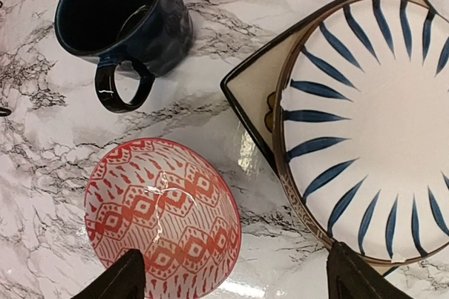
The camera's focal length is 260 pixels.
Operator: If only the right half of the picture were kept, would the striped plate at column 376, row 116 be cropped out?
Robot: no
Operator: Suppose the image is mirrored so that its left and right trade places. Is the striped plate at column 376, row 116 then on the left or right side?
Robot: left
